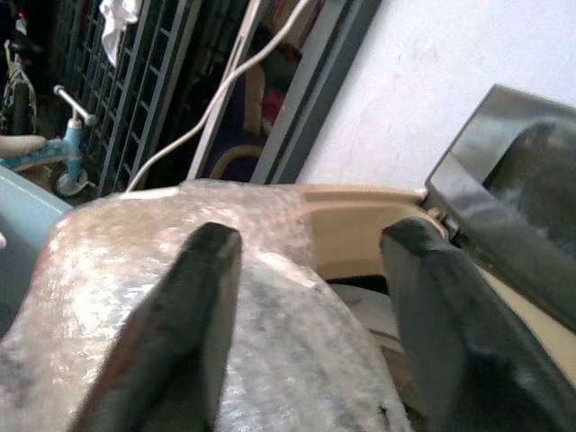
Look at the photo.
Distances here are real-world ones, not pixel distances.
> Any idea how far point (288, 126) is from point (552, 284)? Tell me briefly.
The 3D distance between point (288, 126) and point (552, 284) comes to 54.7 cm.
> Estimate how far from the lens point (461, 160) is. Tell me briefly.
The camera depth at point (461, 160) is 36.4 cm.
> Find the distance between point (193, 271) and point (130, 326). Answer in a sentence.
In the real scene, point (193, 271) and point (130, 326) are separated by 1.5 cm, point to point.
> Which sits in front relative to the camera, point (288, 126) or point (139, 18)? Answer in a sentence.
Between point (288, 126) and point (139, 18), the one more in the foreground is point (288, 126).
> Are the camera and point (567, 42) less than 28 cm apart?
No.
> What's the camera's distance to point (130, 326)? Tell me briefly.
Measured from the camera, point (130, 326) is 6.2 cm away.
